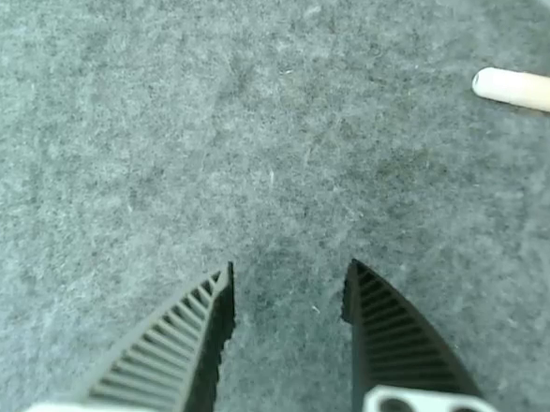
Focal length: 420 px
What's the distance to point column 200, row 110 from the camera position? I need it in mm. Answer: 170
How much distance lies between point column 508, row 374 and point column 276, row 20, point to point? I need it in mm. Answer: 160
What's the z-distance of point column 311, row 354 from the camera? I need it in mm. Answer: 145
